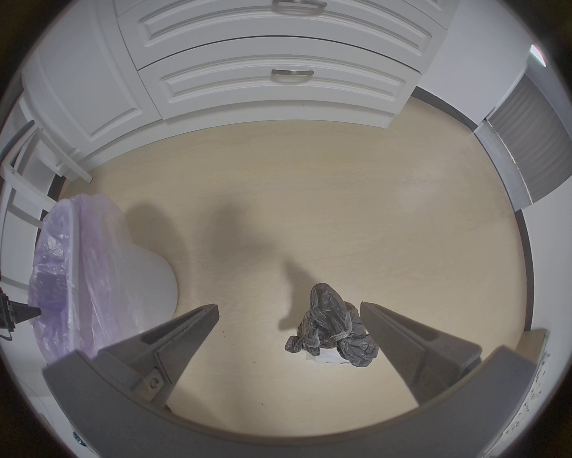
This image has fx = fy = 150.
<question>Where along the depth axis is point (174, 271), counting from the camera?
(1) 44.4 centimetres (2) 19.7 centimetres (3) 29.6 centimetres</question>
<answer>3</answer>
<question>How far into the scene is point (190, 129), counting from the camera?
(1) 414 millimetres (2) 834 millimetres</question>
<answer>1</answer>
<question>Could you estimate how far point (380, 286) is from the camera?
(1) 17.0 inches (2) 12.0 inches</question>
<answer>2</answer>
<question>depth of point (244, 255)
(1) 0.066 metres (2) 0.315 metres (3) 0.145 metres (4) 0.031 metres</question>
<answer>2</answer>
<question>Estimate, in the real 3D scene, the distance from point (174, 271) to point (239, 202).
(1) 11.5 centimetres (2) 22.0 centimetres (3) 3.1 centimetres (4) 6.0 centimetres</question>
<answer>2</answer>
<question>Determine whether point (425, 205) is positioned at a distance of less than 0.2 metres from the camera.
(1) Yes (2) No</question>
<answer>2</answer>
